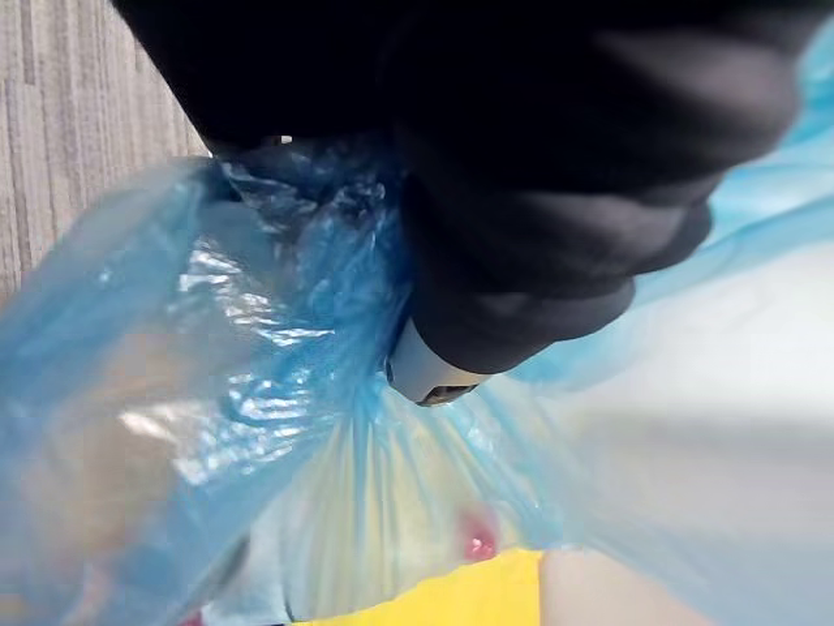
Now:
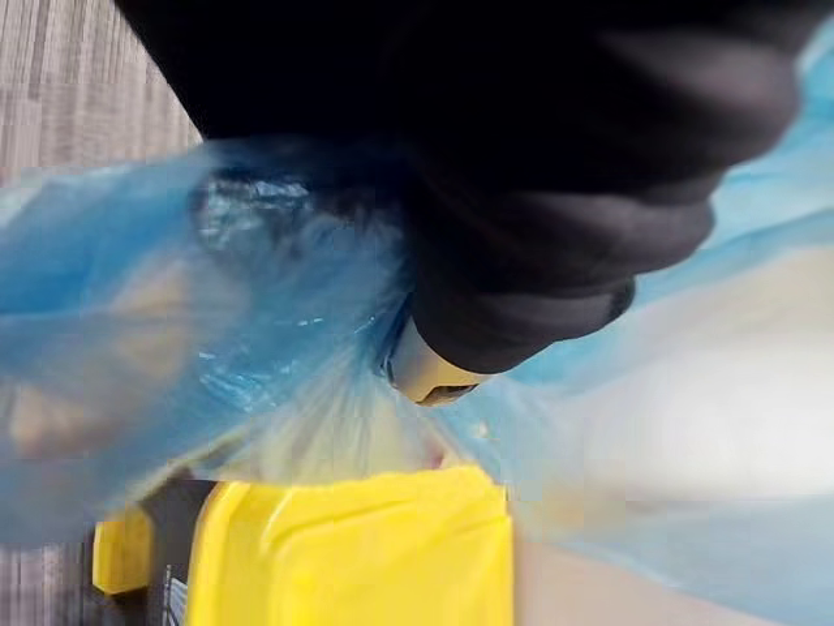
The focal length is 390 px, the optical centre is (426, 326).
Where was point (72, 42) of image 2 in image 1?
[56, 18]
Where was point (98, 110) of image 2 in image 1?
[92, 86]
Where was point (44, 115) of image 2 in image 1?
[43, 99]
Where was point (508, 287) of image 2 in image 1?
on the gripper
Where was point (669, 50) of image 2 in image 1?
on the gripper
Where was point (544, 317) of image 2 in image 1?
on the gripper
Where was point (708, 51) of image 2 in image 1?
on the gripper
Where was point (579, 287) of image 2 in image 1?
on the gripper
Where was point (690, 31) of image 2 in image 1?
on the gripper
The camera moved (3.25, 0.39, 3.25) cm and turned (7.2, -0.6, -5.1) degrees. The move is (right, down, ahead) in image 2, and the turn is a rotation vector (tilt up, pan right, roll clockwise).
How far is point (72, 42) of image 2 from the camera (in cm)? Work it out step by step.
Same point in image 1: (56, 18)
Lens distortion: too large to triangulate
Estimated depth ≈ 49.4 cm
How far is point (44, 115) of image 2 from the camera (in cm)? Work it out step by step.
Same point in image 1: (43, 99)
Lens distortion: small
With the camera's turn undone = (43, 99) rotated by (-7.2, 0.6, 5.1) degrees = (93, 133)
Parallax in x = 93 − 44 = 49 px
Pixels from centre = 93 − 426 = -333 px
Depth = (focal length × move right − pixels from centre × move ahead) / parallax = (390 × 3.25 − (-333) × 3.25) / 49 = (1267.5 − (-1082.25)) / 49 = 2349.75 / 49 = 48.0 cm
